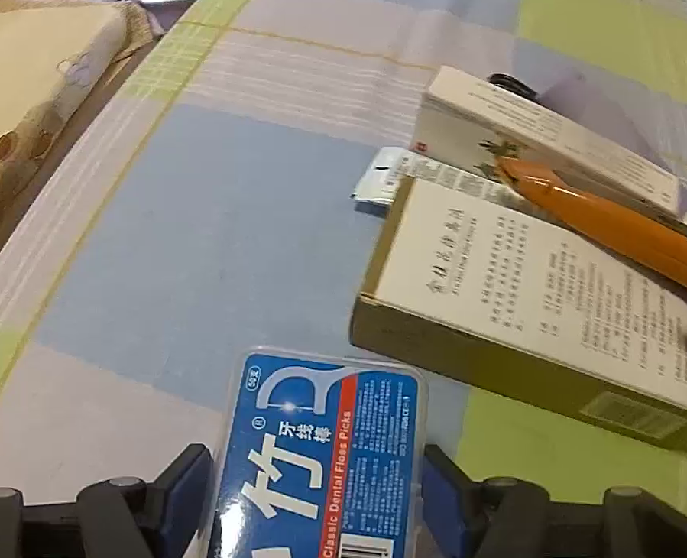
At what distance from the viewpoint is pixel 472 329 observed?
0.608 ft

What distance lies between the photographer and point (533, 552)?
0.073m

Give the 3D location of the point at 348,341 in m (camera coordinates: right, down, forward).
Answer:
(0.002, 0.024, 0.219)

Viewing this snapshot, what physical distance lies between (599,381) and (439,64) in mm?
217

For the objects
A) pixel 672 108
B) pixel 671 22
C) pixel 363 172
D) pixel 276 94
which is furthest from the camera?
pixel 671 22

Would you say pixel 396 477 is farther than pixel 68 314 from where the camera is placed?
No

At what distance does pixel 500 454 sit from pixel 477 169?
5.32 inches

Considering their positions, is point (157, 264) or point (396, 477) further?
point (157, 264)

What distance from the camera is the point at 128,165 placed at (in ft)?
0.861

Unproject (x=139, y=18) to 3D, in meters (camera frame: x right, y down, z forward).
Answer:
(-0.342, -0.452, 0.862)

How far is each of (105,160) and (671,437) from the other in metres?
0.286

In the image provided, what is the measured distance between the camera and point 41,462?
0.183 metres

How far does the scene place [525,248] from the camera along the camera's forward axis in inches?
8.07

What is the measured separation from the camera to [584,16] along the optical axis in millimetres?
380

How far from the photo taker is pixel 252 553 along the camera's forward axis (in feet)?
0.393

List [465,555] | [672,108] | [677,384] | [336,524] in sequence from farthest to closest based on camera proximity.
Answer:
1. [672,108]
2. [677,384]
3. [336,524]
4. [465,555]

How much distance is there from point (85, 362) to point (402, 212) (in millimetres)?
135

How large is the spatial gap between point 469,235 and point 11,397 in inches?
7.43

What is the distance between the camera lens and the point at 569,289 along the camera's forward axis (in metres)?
0.196

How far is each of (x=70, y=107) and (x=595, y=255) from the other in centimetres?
76.9

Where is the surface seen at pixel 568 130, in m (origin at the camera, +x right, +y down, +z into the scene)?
(0.104, -0.069, 0.242)

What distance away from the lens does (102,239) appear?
23.8cm
